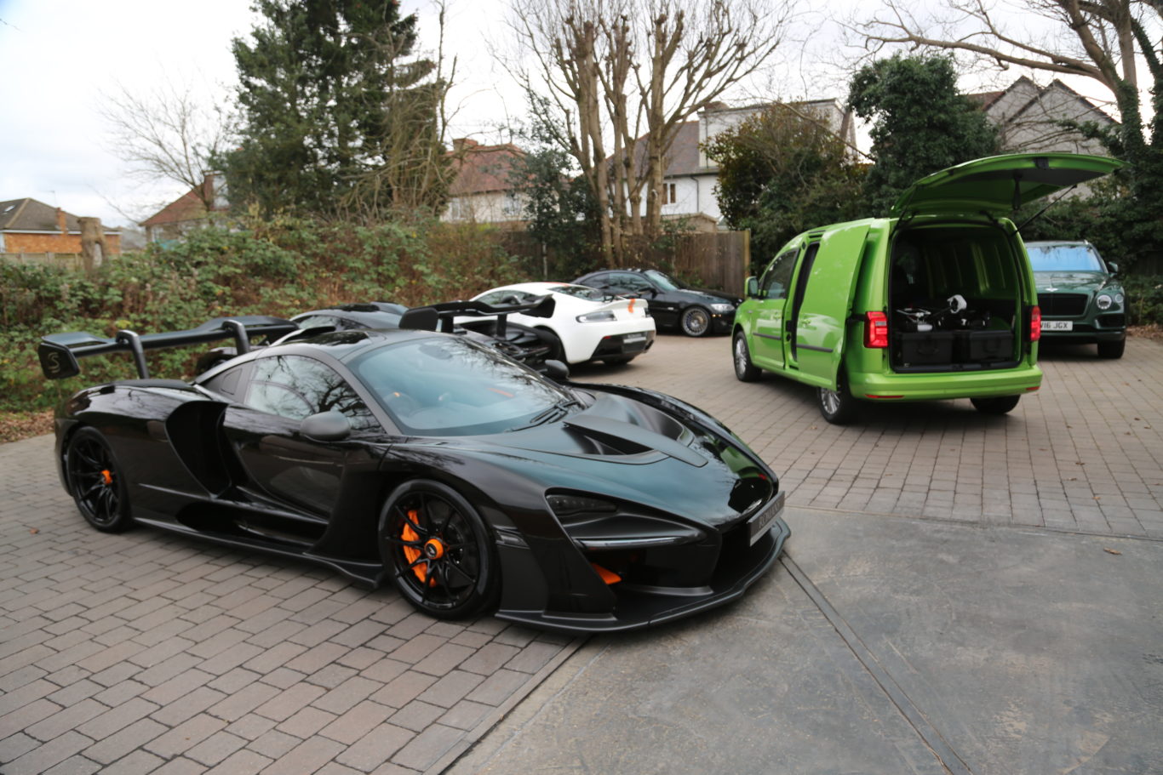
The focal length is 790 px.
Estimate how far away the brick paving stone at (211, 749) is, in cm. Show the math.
Opposite edges: (186, 751), (242, 750)
Physical size ≈ 19.5 cm
Size in pixels = √((242 - 186)² + (751 - 750)²) = 56 px
Distance = focal length · physical size / size in pixels = 790 · 19.5 / 56 = 275.1 cm
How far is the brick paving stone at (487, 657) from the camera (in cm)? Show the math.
Opposite edges: (461, 667), (520, 649)
Physical size ≈ 26.1 cm
Size in pixels = √((520 - 461)² + (667 - 649)²) = 62 px
Distance = focal length · physical size / size in pixels = 790 · 26.1 / 62 = 332.6 cm
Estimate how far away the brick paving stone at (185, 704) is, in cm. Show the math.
Opposite edges: (150, 715), (230, 717)
Physical size ≈ 31.0 cm
Size in pixels = √((230 - 150)² + (717 - 715)²) = 80 px
Distance = focal length · physical size / size in pixels = 790 · 31.0 / 80 = 306.1 cm
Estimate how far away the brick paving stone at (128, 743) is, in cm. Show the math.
Opposite edges: (92, 770), (167, 728)
Physical size ≈ 30.7 cm
Size in pixels = √((167 - 92)² + (770 - 728)²) = 86 px
Distance = focal length · physical size / size in pixels = 790 · 30.7 / 86 = 282.0 cm
